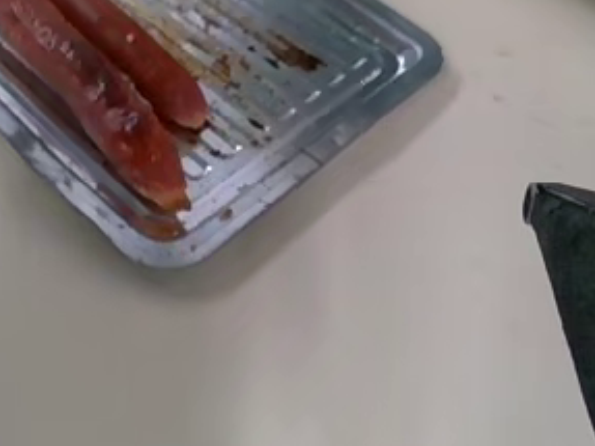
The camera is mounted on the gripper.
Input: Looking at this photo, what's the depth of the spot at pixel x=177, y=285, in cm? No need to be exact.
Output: 22 centimeters
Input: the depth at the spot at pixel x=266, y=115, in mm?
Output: 262 millimeters
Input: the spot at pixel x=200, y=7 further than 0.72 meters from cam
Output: No
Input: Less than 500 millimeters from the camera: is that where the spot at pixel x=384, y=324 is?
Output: Yes
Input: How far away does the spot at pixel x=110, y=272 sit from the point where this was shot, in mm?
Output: 222 millimeters
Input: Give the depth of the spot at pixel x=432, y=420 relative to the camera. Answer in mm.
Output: 208 millimeters
